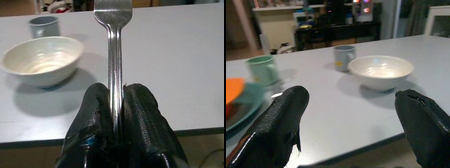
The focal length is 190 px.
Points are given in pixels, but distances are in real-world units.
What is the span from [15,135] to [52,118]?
0.187ft

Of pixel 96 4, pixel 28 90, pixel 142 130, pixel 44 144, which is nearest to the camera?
pixel 142 130

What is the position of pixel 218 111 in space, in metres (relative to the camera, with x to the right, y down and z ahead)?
(0.163, 0.042, 0.301)

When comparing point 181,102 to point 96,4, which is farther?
point 181,102

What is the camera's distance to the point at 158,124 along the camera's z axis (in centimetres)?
6.5

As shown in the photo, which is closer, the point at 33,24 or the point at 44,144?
the point at 44,144

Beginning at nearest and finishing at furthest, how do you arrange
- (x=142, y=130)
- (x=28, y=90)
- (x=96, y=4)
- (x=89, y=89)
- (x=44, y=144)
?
(x=142, y=130), (x=89, y=89), (x=96, y=4), (x=44, y=144), (x=28, y=90)

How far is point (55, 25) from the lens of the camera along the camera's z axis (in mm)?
445

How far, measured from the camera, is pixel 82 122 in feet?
0.215

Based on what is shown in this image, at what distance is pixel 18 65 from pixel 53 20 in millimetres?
172

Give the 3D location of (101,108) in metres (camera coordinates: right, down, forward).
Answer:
(-0.004, 0.009, 0.071)

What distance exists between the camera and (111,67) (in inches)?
3.81

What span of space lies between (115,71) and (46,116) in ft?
0.774

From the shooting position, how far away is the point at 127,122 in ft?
0.245

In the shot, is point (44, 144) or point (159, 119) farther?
point (44, 144)

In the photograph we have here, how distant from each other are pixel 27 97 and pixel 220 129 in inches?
12.31

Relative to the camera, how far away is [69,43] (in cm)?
38.0

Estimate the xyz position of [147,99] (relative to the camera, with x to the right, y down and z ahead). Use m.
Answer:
(0.014, 0.006, 0.078)

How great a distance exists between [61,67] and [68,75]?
0.147 feet

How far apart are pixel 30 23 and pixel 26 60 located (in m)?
0.106

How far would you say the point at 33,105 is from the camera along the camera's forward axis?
0.317 m

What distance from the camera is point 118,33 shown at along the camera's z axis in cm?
11.1

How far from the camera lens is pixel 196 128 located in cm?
27.6
